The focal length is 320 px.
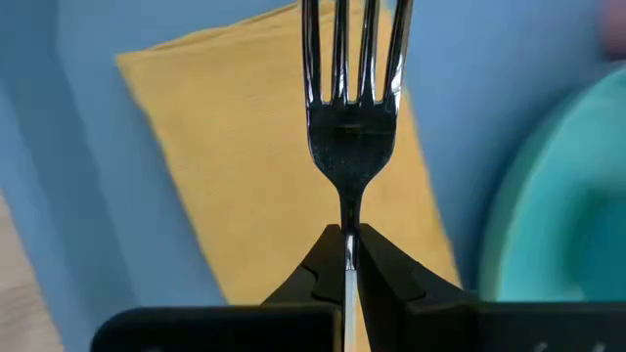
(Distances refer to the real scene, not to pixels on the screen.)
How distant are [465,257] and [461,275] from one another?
0.012 metres

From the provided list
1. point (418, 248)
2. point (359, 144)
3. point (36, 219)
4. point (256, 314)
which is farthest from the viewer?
point (418, 248)

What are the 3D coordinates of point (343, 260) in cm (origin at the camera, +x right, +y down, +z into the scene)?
(0.7, 2.0, 7.8)

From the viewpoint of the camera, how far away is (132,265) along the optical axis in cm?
13.3

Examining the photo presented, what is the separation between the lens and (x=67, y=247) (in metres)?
0.125

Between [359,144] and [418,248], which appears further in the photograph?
[418,248]

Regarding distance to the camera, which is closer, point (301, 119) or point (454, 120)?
point (301, 119)

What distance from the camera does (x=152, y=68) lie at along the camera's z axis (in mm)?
131

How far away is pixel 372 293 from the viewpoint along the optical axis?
0.078 meters

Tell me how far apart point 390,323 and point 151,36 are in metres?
0.139

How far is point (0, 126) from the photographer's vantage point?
0.114 metres

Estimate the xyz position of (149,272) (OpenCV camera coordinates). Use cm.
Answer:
(-7.1, 4.0, 13.5)

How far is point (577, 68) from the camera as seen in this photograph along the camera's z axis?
0.768 ft

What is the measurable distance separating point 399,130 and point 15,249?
0.180m

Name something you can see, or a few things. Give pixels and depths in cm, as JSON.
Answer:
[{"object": "napkin", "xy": [245, 166], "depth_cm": 14.9}]

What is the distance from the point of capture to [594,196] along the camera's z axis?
0.763 feet

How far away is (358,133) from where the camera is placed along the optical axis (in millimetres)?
94

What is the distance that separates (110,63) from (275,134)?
7.2 cm
